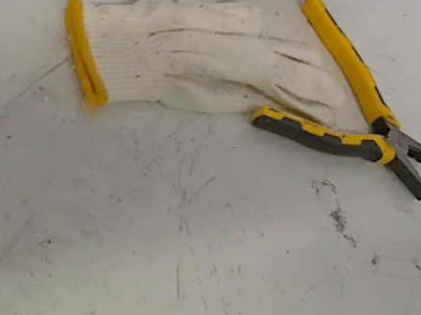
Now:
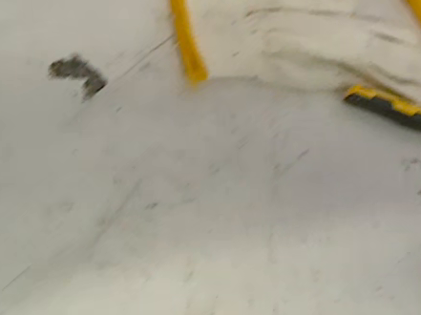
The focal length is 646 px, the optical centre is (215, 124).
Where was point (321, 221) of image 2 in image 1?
[231, 250]
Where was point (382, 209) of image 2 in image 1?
[293, 234]
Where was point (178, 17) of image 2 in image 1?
[75, 38]
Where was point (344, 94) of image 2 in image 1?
[252, 117]
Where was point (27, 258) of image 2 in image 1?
out of view
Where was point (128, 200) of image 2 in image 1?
[19, 238]
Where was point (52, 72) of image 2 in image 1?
out of view
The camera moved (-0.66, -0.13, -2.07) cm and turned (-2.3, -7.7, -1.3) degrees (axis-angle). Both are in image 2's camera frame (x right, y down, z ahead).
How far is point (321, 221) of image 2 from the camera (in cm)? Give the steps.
Match in image 1: (231, 250)
Lens distortion: small, but non-square pixels can throw off triangulation
Depth by eye ≈ 39.6 cm
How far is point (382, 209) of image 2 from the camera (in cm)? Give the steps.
Match in image 1: (293, 234)
Lens distortion: small, but non-square pixels can throw off triangulation
Depth by eye ≈ 42.4 cm
